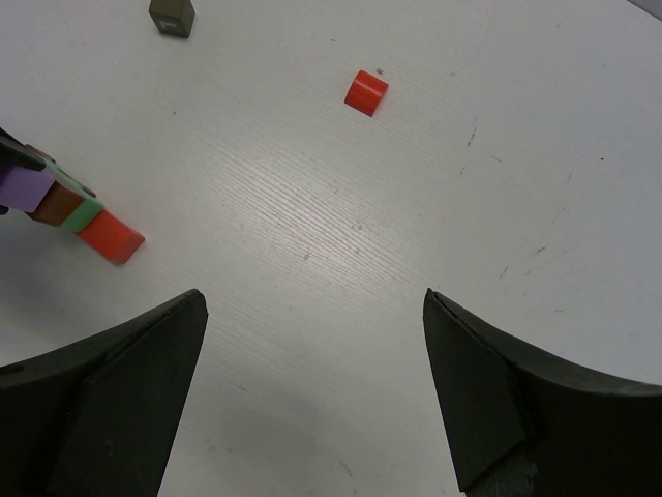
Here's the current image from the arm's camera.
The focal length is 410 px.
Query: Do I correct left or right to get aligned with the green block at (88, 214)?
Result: Should be left.
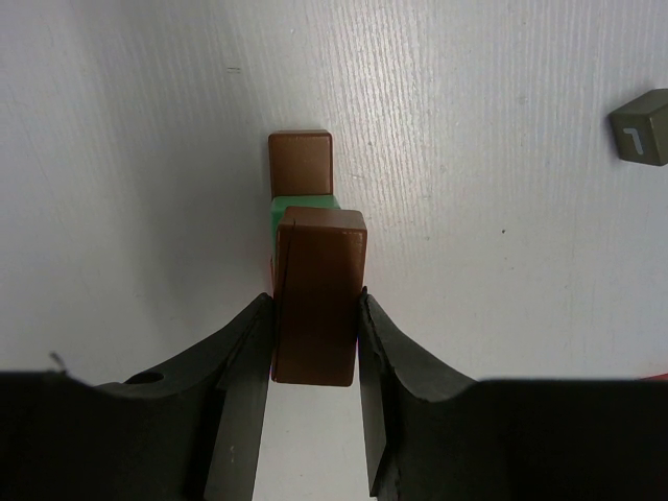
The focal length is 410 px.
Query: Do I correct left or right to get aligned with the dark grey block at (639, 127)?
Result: Should be right.
